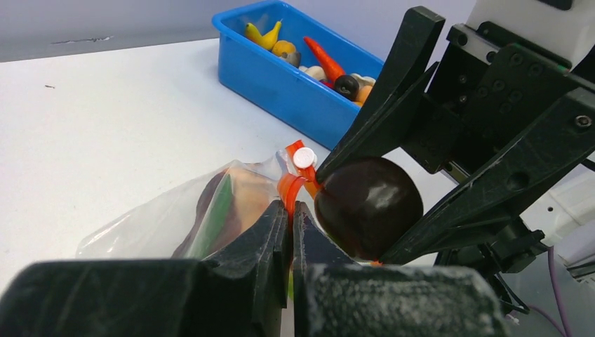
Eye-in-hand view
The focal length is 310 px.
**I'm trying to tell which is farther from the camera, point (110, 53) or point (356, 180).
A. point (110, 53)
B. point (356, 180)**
A. point (110, 53)

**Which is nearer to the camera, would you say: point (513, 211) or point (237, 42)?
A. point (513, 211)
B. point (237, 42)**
A. point (513, 211)

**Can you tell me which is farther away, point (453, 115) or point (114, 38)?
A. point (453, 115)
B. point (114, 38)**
B. point (114, 38)

